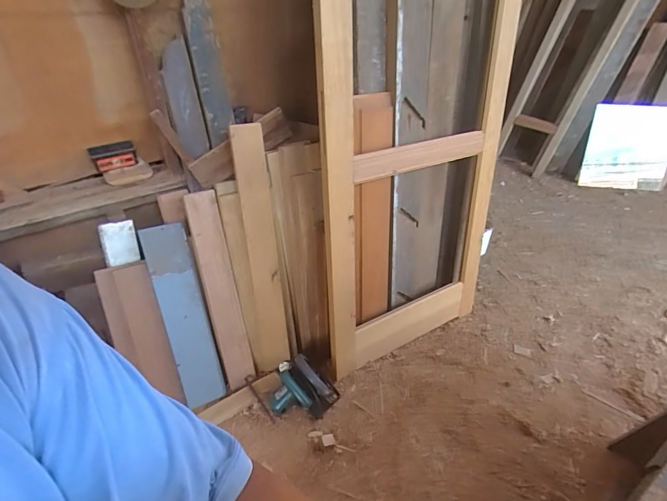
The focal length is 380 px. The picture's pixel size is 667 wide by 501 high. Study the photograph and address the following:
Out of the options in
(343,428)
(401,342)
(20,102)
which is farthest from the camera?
(401,342)

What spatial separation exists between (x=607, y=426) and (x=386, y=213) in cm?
116.0

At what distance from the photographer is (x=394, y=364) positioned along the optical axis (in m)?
1.62

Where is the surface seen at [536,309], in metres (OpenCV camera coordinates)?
(1.050, 0.303, 1.941)

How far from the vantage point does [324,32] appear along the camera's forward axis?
0.88 m

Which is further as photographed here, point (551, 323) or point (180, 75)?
point (551, 323)

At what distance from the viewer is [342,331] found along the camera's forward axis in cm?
147.3

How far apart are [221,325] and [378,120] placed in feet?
3.05

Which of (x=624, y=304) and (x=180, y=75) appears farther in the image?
(x=624, y=304)

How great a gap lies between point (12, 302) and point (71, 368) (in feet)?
0.15

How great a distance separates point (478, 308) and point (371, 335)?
0.68m

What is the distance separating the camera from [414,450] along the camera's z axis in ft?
4.46

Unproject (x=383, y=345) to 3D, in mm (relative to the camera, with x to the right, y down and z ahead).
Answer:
(215, 408, 1610)

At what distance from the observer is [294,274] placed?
154.0 centimetres

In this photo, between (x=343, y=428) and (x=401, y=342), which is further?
(x=401, y=342)

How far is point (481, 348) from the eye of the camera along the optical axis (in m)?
1.73

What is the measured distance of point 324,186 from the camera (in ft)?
3.70

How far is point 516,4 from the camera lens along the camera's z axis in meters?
1.72

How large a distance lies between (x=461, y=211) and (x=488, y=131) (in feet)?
1.27

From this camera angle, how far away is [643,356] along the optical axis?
67.39 inches

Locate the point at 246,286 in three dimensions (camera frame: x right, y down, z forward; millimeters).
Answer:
(-327, 134, 1408)

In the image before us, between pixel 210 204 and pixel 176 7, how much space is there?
0.56m

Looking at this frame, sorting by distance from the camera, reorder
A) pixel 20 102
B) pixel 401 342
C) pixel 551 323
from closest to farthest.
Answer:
pixel 20 102, pixel 401 342, pixel 551 323
